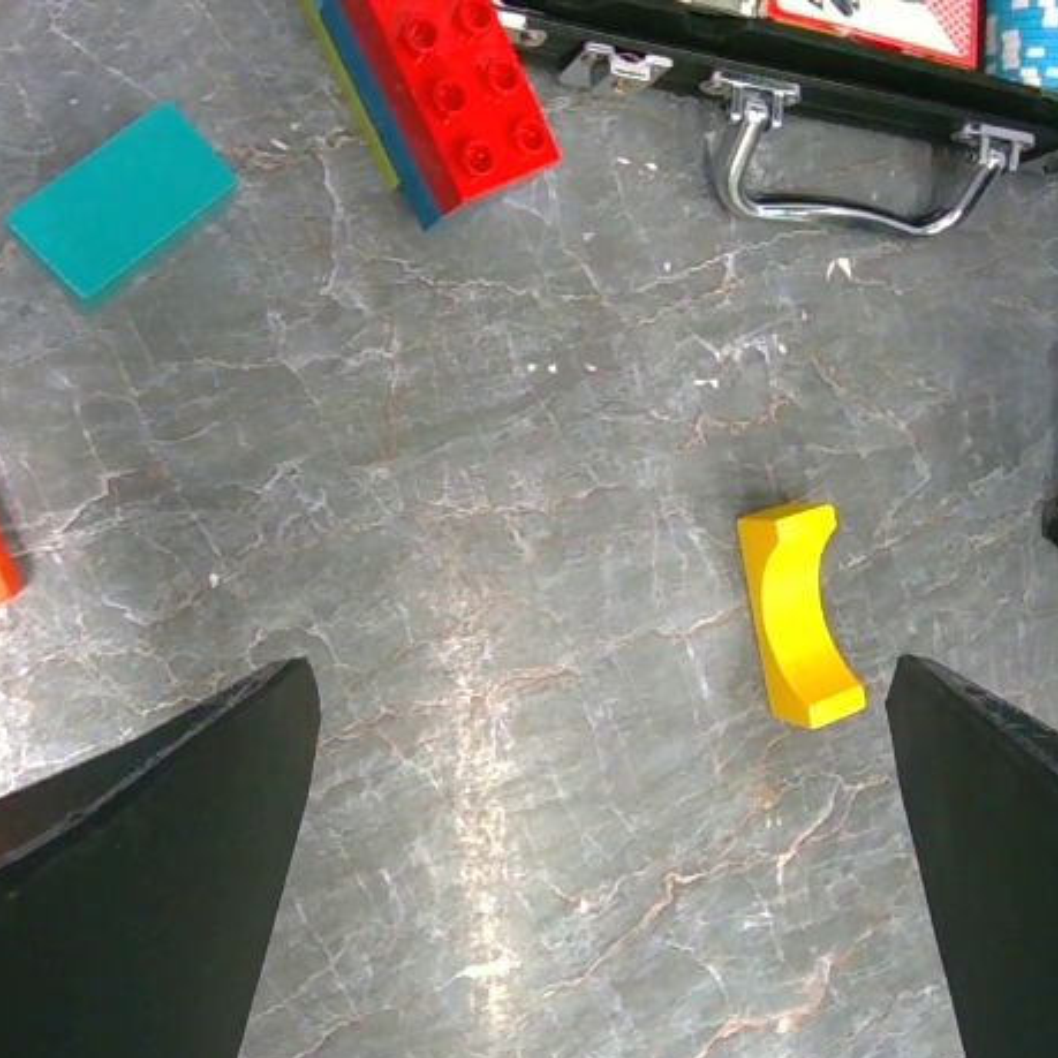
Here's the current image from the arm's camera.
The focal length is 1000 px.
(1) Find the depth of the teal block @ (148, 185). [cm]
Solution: 24.7 centimetres
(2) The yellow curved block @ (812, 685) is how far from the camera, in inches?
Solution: 13.9 inches
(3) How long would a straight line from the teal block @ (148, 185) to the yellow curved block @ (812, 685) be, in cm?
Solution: 25.5 centimetres
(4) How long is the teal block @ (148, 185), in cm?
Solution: 4.9 centimetres
